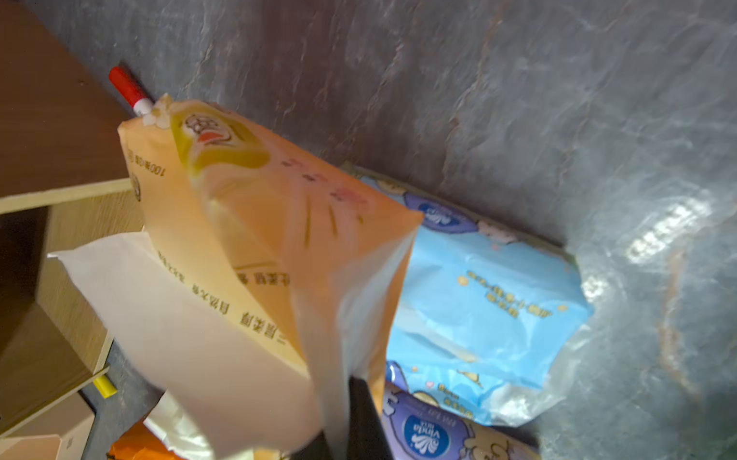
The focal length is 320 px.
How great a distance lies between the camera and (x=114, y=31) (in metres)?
0.259

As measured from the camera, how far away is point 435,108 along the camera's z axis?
193 millimetres

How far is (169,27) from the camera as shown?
0.785ft

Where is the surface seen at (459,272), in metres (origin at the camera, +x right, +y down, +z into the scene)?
(0.043, 0.019, 0.163)

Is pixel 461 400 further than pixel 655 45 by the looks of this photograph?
Yes

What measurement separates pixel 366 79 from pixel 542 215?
12.7 centimetres

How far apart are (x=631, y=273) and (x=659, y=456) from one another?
0.330 ft

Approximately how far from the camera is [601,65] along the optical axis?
6.46 inches

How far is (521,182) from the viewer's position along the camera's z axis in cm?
18.9

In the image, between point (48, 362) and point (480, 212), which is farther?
point (48, 362)

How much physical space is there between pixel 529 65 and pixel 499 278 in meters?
0.104

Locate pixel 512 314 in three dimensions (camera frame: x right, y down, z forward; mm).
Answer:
(65, 36, 157)

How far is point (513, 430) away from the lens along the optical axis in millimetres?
228

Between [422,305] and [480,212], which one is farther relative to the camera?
[480,212]

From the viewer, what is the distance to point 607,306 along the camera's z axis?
190 millimetres

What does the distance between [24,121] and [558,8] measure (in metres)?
0.339

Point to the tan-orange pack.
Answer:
(262, 232)

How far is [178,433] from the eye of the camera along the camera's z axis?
0.240 m
